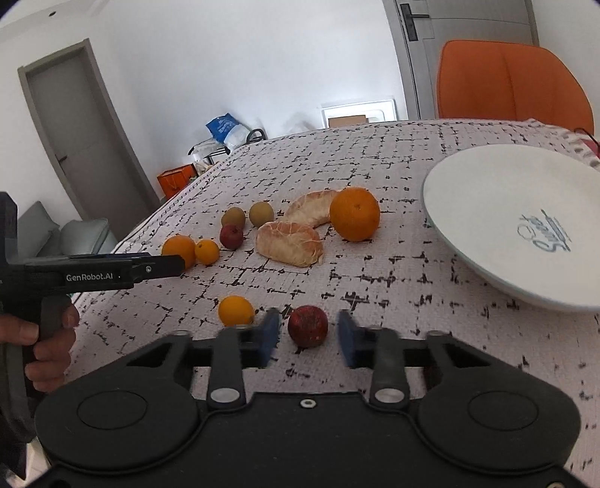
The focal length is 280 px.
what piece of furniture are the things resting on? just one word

table

Which is nearer in depth, the small orange at (235, 310) or the dark red fruit at (308, 326)? Answer in a sentence.

The dark red fruit is the nearer one.

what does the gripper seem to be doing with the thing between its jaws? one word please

grasping

camera to the white plate at (469, 180) distance pls
Tell me briefly.

About 8 inches from the camera.

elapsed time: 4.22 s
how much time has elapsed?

4.22 s

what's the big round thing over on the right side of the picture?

a white plate

Compared to 0.5 inches, is the dark red fruit at (308, 326) wider?

yes

